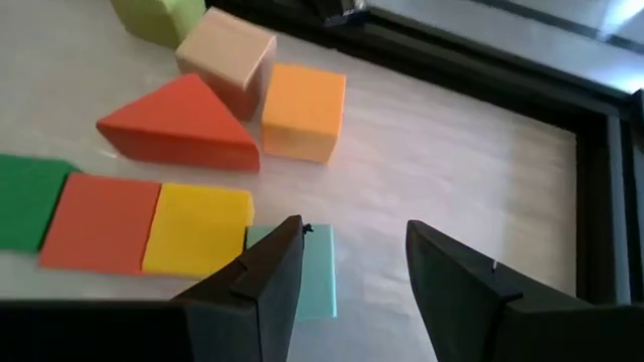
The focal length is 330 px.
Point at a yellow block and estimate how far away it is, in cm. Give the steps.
Location: (202, 220)
Edge pixels: (151, 226), (243, 236)
Size in pixels = sqrt((243 - 151)^2 + (236 - 226)^2) = 93 px
Real size: about 3.0 cm
Distance from the camera = focal length * real size / size in pixels = 330 * 3.0 / 93 = 10.6 cm
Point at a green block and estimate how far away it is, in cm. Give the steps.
Location: (32, 176)
Edge pixels: (29, 252), (39, 159)
Size in pixels = sqrt((39 - 29)^2 + (252 - 159)^2) = 94 px
Real size: about 3.1 cm
Distance from the camera = focal length * real size / size in pixels = 330 * 3.1 / 94 = 10.9 cm
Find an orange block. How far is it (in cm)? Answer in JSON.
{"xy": [175, 127], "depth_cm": 11.7}
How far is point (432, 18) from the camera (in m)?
0.192
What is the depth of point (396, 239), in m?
0.153
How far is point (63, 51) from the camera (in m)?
0.159
